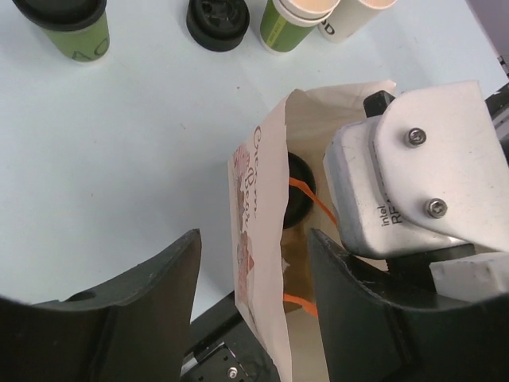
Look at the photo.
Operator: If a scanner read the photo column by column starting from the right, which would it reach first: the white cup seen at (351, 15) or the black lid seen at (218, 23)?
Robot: the white cup
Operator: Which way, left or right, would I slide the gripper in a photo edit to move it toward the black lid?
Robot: left
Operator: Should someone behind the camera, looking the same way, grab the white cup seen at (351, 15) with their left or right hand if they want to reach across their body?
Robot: left
